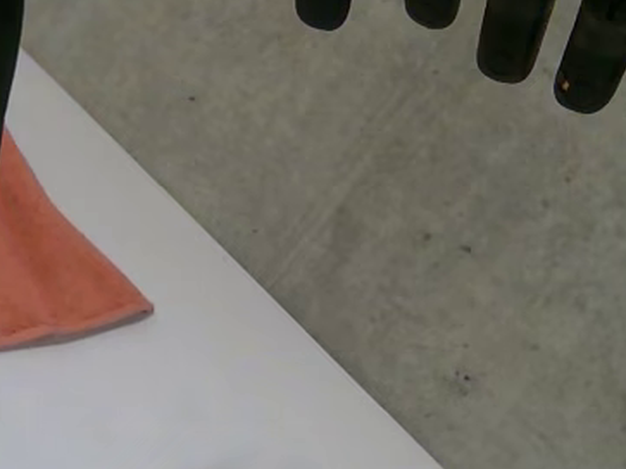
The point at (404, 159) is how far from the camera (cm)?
Close to 65.5cm.
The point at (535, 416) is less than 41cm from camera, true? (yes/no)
no
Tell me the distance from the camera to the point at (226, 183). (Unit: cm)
That's 74.0cm.
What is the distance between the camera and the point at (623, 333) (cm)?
It's 56.6cm away.
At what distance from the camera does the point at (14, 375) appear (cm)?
Looks like 35.3cm.
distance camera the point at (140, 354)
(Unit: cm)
Its depth is about 44.7cm.
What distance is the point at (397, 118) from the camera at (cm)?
Roughly 66.1cm from the viewpoint.
